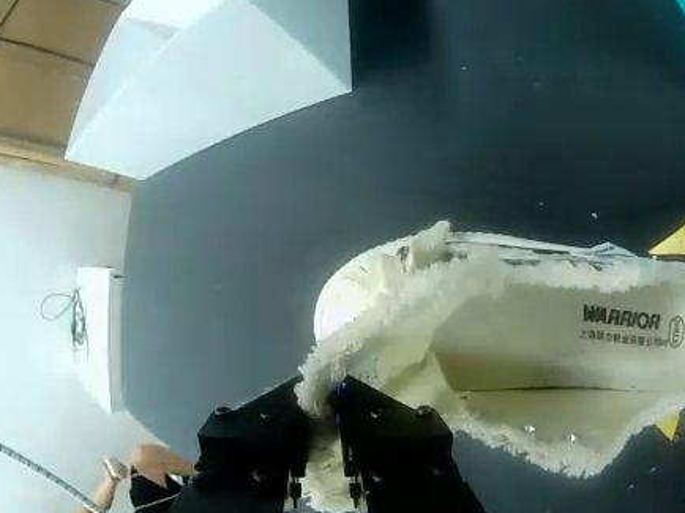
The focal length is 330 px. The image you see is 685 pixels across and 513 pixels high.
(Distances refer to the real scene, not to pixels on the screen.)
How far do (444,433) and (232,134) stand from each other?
0.350 m

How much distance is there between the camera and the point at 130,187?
1124 millimetres

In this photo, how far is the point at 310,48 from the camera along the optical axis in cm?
21.3

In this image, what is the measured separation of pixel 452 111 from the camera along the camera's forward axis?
21.9 centimetres

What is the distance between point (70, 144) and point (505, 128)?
522 mm

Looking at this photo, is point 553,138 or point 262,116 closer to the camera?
point 553,138

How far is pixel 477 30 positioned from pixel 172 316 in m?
0.432

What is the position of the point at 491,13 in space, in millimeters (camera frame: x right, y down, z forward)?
(129, -206, 206)

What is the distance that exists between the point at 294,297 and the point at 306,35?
20.9cm

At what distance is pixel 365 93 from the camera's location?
0.259 meters

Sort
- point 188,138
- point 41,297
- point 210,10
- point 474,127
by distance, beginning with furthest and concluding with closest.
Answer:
1. point 41,297
2. point 188,138
3. point 474,127
4. point 210,10

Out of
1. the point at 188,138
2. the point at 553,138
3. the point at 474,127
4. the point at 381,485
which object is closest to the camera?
the point at 381,485

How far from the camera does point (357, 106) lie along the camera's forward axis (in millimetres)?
262

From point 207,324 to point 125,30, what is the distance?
0.525 metres

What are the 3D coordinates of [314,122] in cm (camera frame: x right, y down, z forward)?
(-2.4, -12.1, 28.2)

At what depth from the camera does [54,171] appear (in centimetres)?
81.8

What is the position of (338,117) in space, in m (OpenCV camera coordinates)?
(-0.002, -0.119, 0.269)

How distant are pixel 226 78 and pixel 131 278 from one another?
0.343 m

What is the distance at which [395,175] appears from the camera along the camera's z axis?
0.237m

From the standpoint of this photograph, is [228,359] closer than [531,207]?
No

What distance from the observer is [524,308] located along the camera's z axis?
16.2cm

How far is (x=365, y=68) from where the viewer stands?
0.262 m

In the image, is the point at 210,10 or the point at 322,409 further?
the point at 210,10
